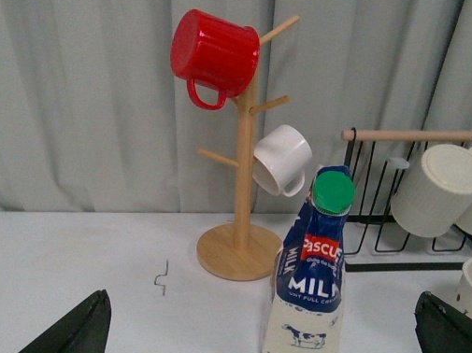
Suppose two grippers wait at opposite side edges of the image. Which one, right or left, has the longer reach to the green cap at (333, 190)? left
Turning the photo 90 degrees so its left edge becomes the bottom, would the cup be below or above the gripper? above
